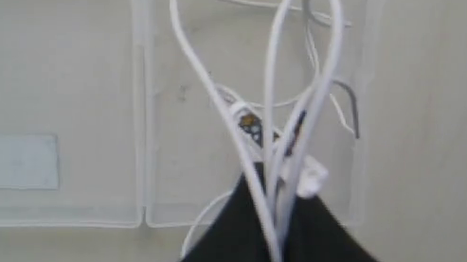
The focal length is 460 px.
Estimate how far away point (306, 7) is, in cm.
19.6
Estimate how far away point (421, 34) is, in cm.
20.3
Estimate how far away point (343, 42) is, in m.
0.200
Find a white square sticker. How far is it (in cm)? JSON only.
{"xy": [19, 161], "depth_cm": 19.8}
